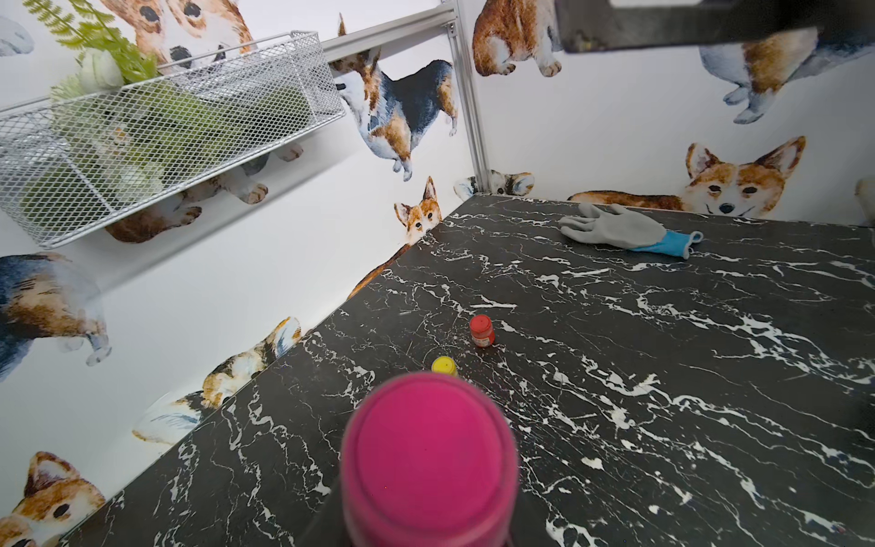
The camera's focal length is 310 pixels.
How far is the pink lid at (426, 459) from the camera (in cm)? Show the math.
Physical size ~ 3.5 cm
Edges: (341, 459), (517, 459)
Size in the image = 517 - 341 = 176 px
Depth = focal length * physical size / size in the image = 310 * 3.5 / 176 = 6.2 cm
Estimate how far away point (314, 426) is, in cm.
44.3
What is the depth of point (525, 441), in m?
0.35
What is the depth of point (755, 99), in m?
0.49
